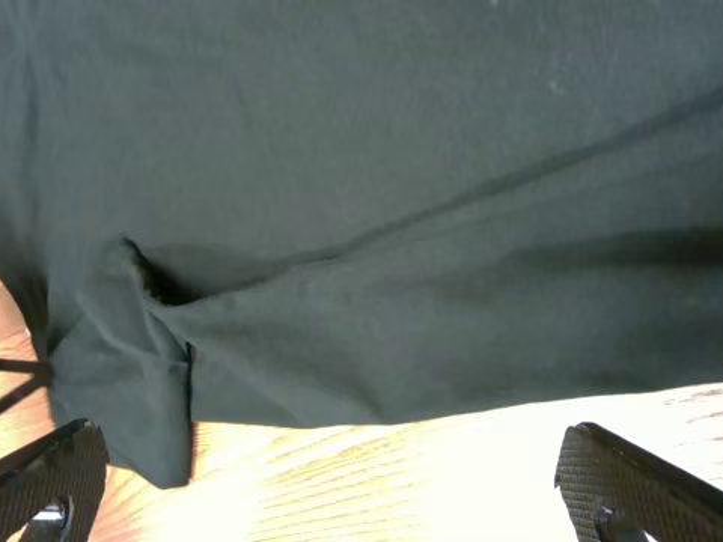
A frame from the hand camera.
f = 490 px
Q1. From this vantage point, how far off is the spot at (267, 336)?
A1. 12.5in

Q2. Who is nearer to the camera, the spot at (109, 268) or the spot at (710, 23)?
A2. the spot at (710, 23)

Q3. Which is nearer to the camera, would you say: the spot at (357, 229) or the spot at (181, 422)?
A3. the spot at (357, 229)

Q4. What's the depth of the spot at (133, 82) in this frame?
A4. 13.0in

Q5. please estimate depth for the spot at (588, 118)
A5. 8.6in

